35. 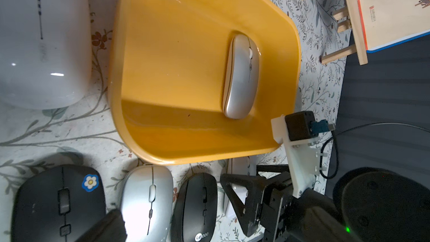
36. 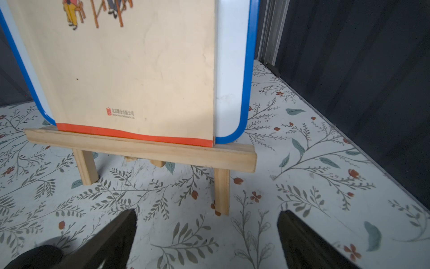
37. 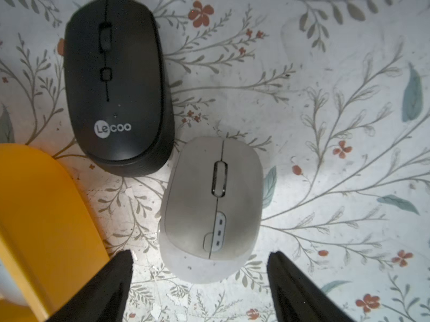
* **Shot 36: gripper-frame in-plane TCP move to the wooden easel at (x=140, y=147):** Left 6.3 cm; up 1.6 cm
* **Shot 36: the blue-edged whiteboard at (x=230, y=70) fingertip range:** 9.6 cm
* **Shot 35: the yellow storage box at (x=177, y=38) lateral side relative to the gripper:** Left
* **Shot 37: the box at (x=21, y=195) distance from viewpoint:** 9.5 cm
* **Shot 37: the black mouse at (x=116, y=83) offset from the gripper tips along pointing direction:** 4.9 cm
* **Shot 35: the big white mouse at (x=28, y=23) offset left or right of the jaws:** Left 11.0 cm
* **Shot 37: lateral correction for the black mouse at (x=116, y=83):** Left
